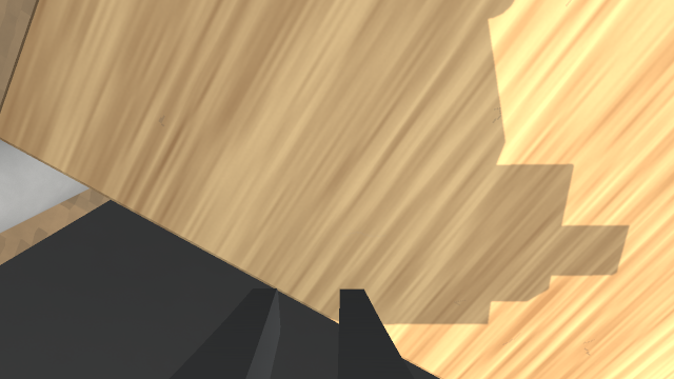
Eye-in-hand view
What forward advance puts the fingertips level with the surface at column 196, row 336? 5.9 centimetres.
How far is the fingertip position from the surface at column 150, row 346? 10.0 centimetres.
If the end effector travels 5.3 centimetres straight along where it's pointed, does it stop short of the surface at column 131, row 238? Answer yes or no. Yes.
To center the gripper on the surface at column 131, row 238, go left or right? Left.
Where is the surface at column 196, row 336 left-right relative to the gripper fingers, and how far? Left: 6.2 centimetres.
